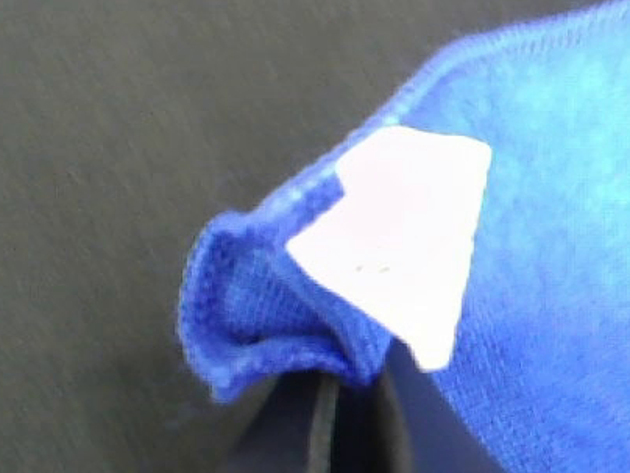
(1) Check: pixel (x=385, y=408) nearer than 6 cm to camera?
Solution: nope
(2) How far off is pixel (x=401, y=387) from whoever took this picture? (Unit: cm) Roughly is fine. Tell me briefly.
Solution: Maybe 10 cm.
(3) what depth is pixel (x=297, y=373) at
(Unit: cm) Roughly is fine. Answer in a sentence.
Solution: I'd say 10 cm.
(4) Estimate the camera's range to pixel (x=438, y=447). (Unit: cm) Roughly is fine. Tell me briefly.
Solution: Estimated at 9 cm.
